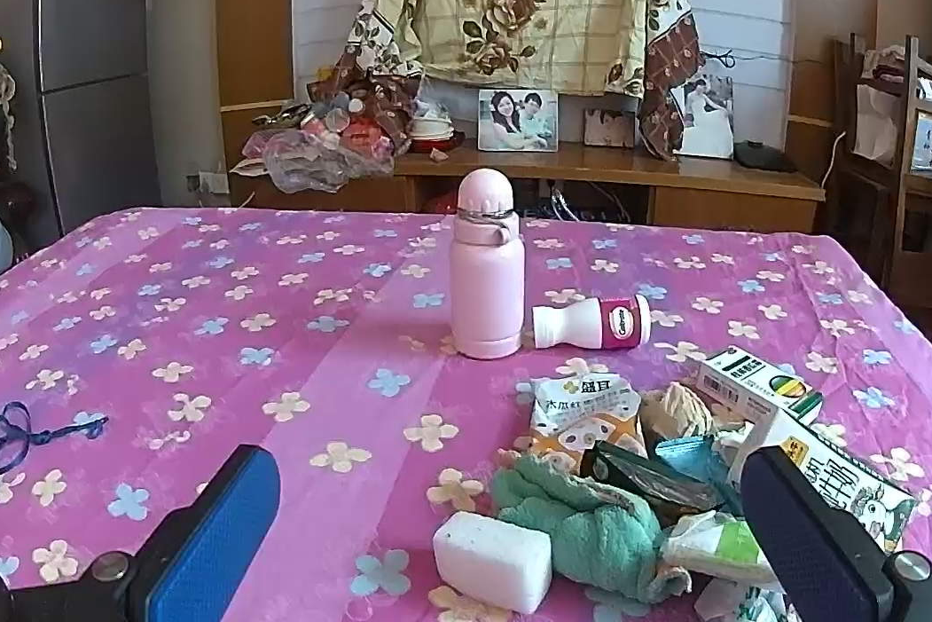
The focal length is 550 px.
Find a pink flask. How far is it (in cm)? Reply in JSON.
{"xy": [485, 255], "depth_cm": 46.2}
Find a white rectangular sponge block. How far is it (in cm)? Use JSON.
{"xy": [489, 560], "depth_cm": 25.4}
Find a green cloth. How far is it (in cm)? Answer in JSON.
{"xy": [603, 531], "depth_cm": 26.1}
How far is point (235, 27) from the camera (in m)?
1.68
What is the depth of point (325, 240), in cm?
80.7
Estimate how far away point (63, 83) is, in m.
1.14
